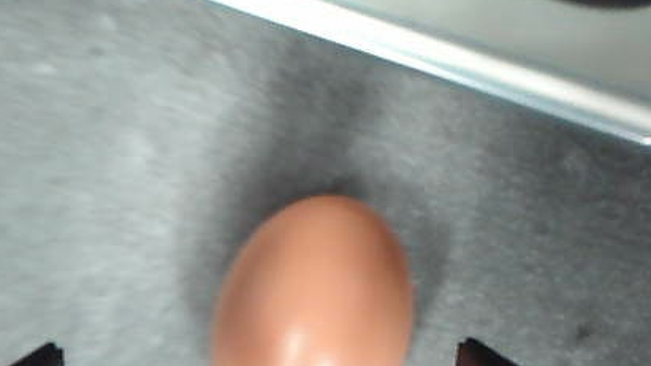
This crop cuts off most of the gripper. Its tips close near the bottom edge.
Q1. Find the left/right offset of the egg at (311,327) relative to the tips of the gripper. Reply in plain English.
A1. Roughly 10 mm to the right.

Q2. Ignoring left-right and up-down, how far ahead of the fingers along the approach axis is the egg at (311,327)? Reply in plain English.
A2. Approx. 24 mm.

